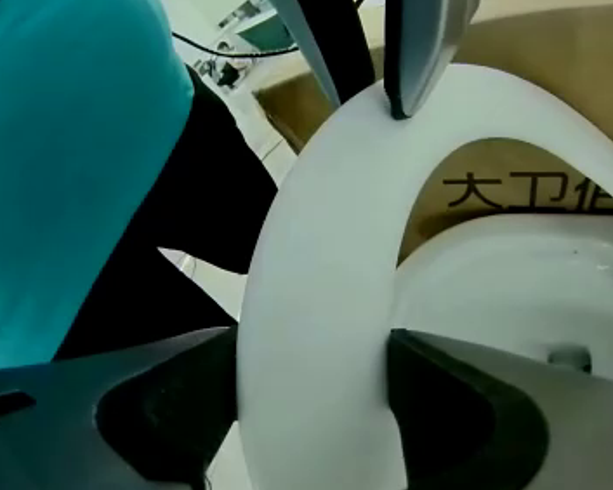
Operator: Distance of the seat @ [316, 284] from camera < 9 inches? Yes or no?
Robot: yes
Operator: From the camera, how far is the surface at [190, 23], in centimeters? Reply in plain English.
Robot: The range from the camera to the surface at [190, 23] is 294.7 centimeters.
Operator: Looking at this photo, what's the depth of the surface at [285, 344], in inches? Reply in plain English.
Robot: The distance from the camera to the surface at [285, 344] is 3.5 inches.
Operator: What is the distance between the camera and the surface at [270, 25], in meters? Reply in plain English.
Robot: Seen from the camera, the surface at [270, 25] lies at a depth of 2.431 meters.
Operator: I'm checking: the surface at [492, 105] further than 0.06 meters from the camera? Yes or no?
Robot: yes
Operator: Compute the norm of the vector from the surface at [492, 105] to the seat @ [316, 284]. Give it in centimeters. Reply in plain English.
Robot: The surface at [492, 105] and the seat @ [316, 284] are 14.0 centimeters apart.
